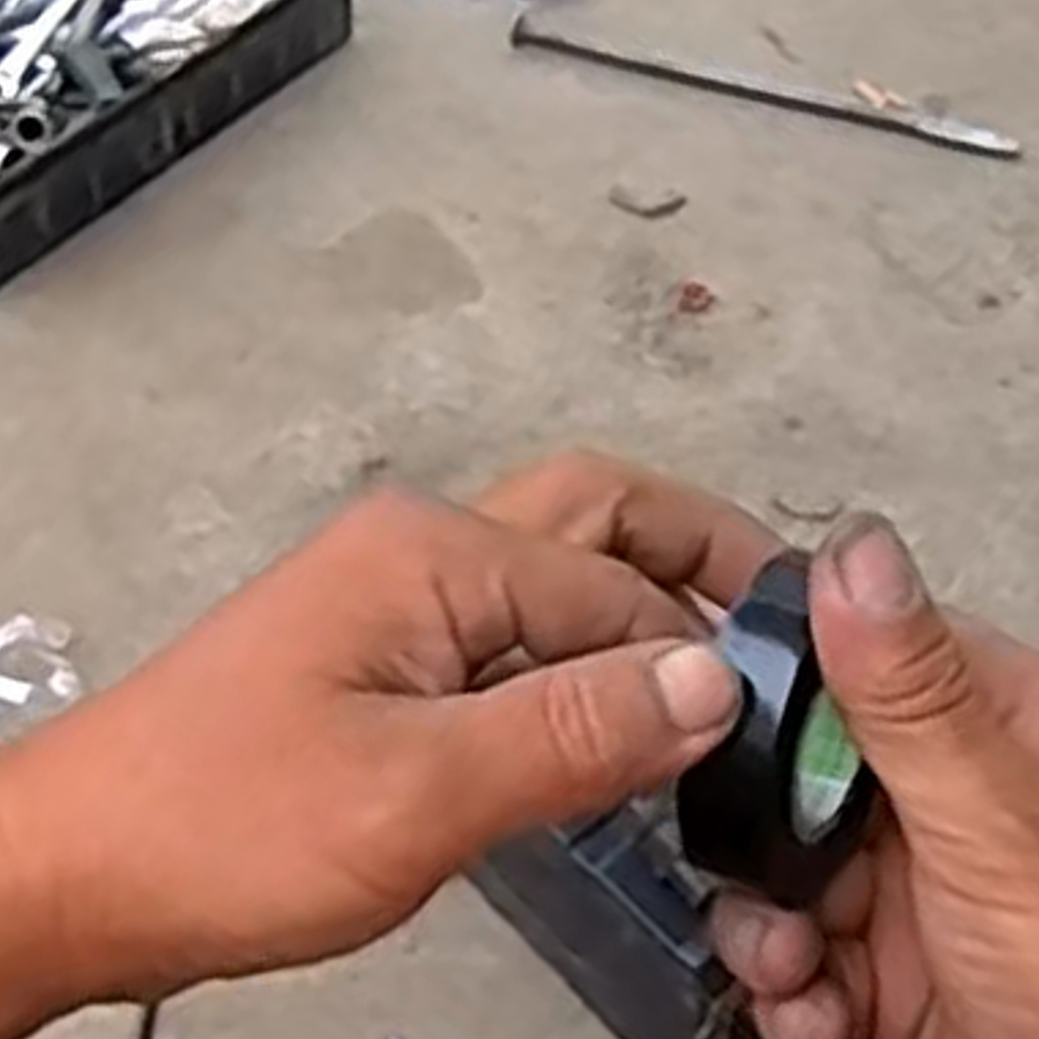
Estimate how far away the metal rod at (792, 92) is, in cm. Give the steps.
Edge pixels: (512, 28), (1021, 150)
True span ≈ 35.2 cm
Span in pixels = √((1021 − 512)² + (150 − 28)²) = 523 px
Focal length ≈ 1810 px
Distance from the camera = focal length × true span ÷ span in pixels = 1810 × 35.2 ÷ 523 = 121.8 cm
